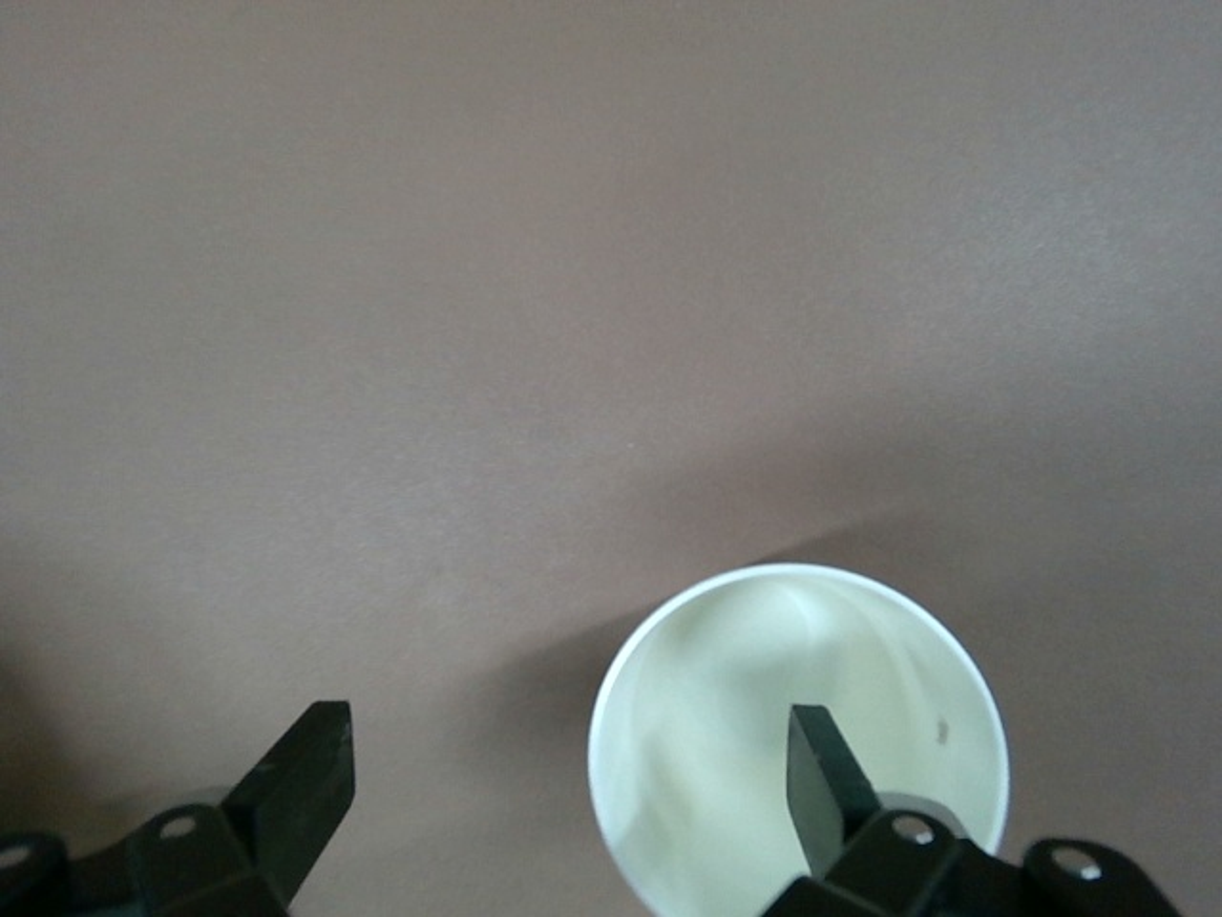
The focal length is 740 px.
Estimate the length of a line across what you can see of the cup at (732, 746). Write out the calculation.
True span: about 9.2 cm
Edge pixels: (591, 785), (981, 679)
Span in the image = sqrt((981 - 591)^2 + (785 - 679)^2) = 404 px
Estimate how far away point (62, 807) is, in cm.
23.6
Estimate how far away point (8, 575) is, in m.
0.24
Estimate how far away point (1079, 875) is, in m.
0.09
